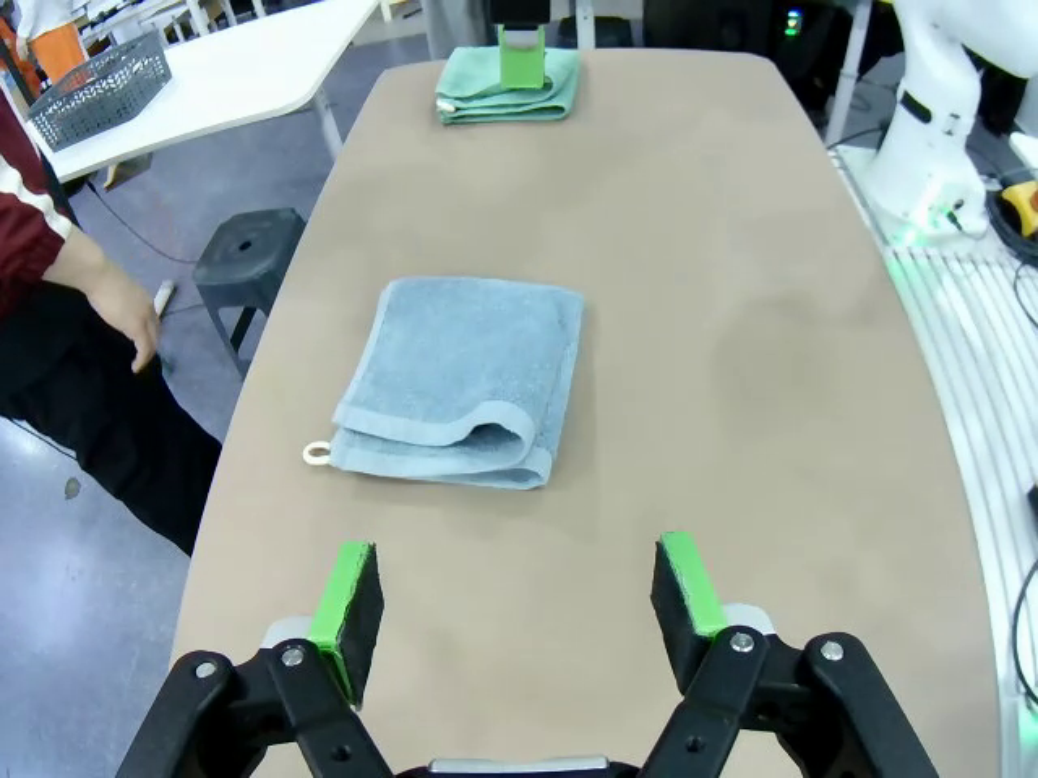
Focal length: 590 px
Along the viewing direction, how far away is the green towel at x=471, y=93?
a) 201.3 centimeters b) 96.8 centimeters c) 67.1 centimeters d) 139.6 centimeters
c
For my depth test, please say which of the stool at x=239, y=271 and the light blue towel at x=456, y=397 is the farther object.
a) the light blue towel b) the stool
b
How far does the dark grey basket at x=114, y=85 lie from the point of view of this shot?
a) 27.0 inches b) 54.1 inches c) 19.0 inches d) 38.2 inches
d
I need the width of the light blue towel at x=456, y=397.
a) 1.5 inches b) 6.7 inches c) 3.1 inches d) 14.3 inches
b
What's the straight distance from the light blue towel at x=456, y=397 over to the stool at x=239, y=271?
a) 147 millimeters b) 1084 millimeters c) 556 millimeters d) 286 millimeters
b
